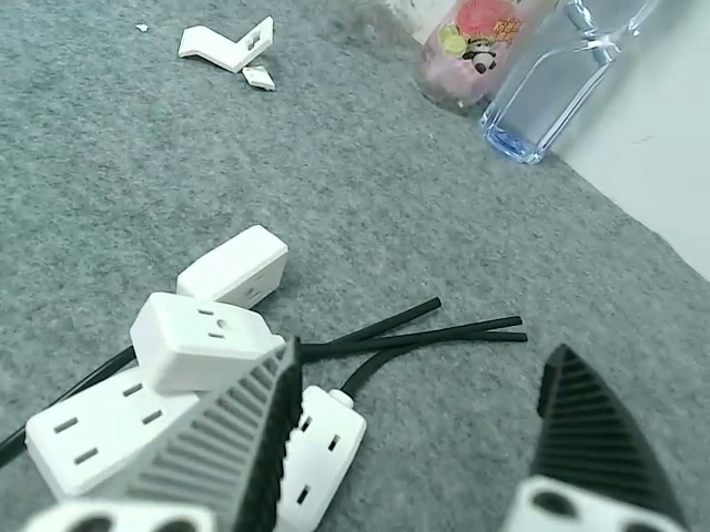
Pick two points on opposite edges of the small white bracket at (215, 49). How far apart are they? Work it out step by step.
Real size: about 5.1 cm
Opposite edges: (177, 54), (272, 42)
Apparent size = sqrt((272 - 177)^2 + (54 - 42)^2) = 96 px
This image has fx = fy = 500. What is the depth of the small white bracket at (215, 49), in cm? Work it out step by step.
Distance from the camera = focal length * real size / apparent size = 500 * 5.1 / 96 = 26.6 cm
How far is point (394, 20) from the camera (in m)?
0.386
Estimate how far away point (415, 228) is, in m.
0.260
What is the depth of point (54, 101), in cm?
22.2
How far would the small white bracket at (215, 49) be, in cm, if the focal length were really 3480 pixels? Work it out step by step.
Distance from the camera = focal length * real size / apparent size = 3480 * 5.1 / 96 = 184.9 cm
